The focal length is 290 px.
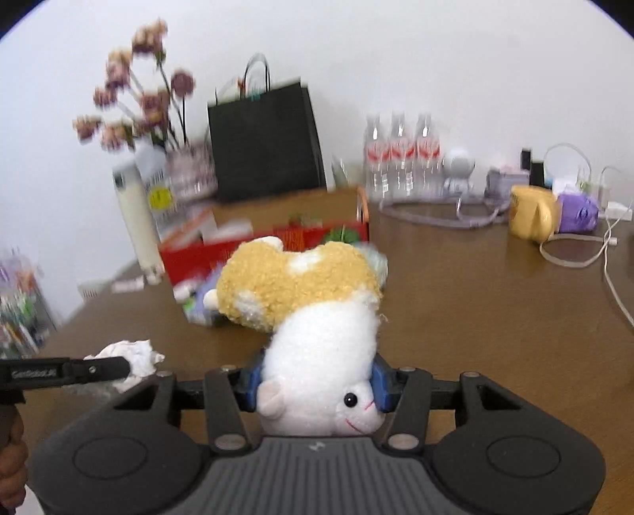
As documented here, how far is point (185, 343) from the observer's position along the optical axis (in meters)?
0.320

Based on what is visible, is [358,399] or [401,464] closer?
[401,464]

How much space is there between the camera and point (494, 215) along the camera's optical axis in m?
0.500

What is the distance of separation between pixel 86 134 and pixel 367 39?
76.8cm

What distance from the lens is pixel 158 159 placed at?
0.761 meters

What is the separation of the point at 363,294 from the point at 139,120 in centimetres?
79.6

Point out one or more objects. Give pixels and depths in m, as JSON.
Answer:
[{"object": "yellow mug", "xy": [531, 218], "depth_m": 0.397}, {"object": "tissue", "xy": [131, 356], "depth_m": 0.203}]

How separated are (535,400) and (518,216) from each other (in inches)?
14.66

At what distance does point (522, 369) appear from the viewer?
8.14 inches

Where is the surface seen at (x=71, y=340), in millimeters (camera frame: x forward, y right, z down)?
(364, -421, 93)

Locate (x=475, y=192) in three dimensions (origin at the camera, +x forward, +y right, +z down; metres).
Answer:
(0.683, 0.421, -0.250)

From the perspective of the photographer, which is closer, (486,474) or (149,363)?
(486,474)

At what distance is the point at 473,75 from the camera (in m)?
0.533

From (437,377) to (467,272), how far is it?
7.63 inches

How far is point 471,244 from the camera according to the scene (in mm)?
436

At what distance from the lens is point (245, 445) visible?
0.180 feet

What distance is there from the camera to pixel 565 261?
337 mm

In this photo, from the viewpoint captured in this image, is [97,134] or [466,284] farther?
[97,134]
